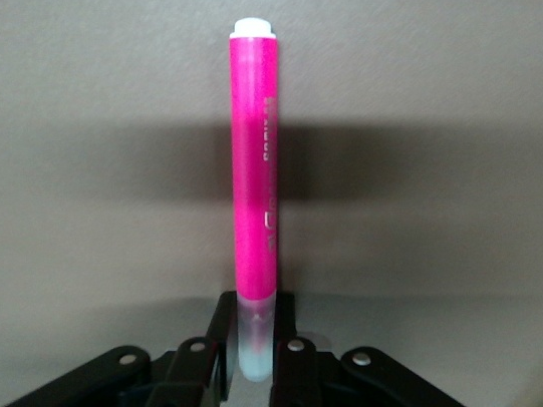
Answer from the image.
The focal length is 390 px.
Q: How wide does the pink marker near (253, 41) measure?
A: 1.4 cm
Q: How long is the pink marker near (253, 41) in reality?
A: 12.6 cm
Q: I'd like the distance from the camera to the pink marker near (253, 41).
A: 11.1 cm
